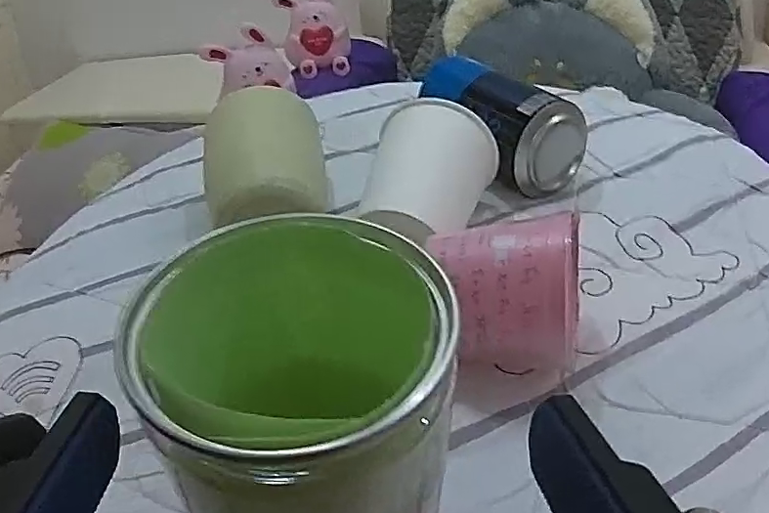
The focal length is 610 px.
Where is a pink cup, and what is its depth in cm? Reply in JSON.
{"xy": [514, 274], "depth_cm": 22.8}
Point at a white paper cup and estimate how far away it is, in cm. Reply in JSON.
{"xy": [438, 159], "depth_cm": 30.2}
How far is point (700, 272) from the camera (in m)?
0.28
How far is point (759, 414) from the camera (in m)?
0.20
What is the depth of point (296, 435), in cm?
9.4
